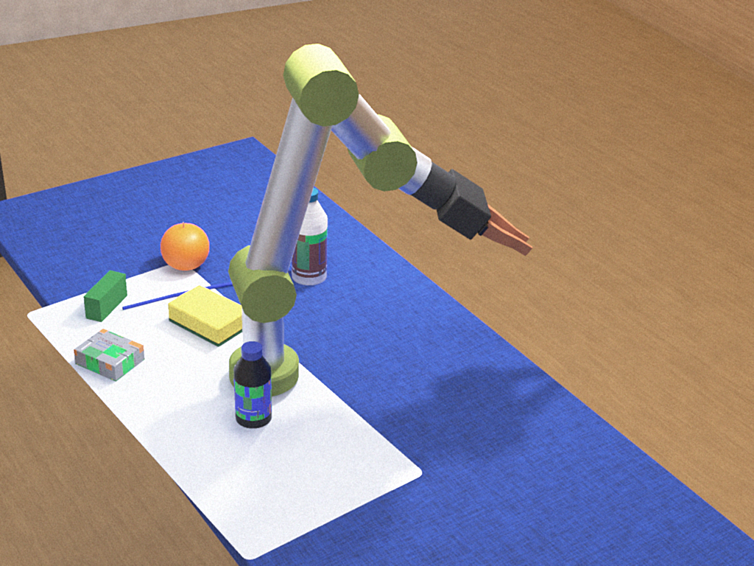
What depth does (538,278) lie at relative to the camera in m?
3.786

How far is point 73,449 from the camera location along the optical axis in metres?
3.079

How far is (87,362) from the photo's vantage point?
76.50 inches

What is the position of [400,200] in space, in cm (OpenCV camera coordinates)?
(7.9, -27.1, 416.1)

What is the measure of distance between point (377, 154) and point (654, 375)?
1.806 metres

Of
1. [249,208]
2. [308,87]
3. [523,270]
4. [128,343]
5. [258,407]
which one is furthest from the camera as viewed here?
[523,270]

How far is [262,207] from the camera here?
1790 mm

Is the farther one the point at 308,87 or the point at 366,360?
the point at 366,360

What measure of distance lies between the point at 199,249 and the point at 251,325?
1.124 feet

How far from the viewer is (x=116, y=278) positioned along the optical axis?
82.35 inches

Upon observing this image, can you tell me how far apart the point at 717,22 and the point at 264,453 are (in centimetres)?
390.7

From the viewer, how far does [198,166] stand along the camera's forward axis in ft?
8.268

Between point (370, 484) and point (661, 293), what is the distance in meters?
2.175

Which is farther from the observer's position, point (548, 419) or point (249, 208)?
point (249, 208)

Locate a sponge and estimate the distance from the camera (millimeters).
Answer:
(207, 315), 2022 millimeters

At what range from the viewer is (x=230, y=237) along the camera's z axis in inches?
90.40

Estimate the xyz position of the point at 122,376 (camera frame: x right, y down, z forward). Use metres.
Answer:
(-0.391, 0.143, 1.939)

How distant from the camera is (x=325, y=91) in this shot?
1.669 m
